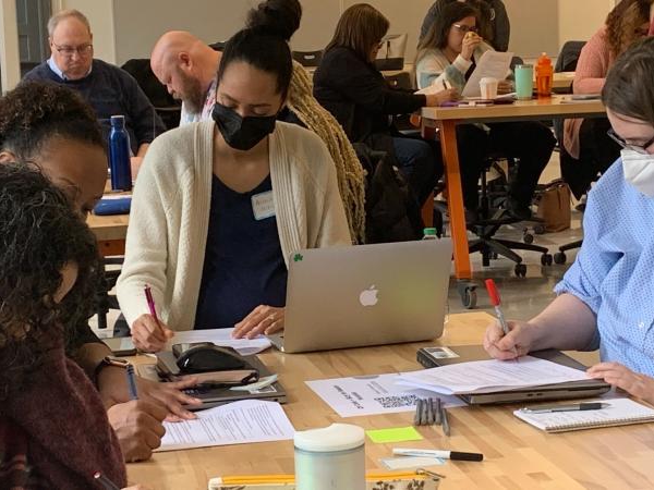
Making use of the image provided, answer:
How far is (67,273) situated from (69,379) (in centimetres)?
16

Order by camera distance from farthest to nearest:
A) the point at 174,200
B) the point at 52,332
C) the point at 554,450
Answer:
the point at 174,200 > the point at 554,450 > the point at 52,332

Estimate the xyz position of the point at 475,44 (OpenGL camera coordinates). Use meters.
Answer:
(0.82, 1.11, -6.25)

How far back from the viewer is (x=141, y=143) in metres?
5.25

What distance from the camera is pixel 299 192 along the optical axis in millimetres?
2587

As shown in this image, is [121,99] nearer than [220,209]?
No

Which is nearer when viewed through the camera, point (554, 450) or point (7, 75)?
point (554, 450)

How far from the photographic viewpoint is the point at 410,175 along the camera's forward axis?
18.8ft

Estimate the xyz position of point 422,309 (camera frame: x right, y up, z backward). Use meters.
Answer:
(0.18, -0.12, -2.15)

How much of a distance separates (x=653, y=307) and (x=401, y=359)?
46 centimetres

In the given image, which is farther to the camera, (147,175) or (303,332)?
(147,175)

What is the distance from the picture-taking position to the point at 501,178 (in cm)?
770

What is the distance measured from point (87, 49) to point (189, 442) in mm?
3909

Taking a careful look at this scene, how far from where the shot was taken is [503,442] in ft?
5.29

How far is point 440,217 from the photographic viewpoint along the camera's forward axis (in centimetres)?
630

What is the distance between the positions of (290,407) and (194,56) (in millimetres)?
2425

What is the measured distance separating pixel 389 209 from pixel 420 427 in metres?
2.07

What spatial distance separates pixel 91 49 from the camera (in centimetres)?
530

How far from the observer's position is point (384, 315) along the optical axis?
2125 millimetres

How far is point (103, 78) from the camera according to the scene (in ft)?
17.5

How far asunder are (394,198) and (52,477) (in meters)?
2.70

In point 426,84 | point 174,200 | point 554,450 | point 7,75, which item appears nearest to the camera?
point 554,450

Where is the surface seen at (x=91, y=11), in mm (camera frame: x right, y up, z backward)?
(-1792, 1776, -8711)
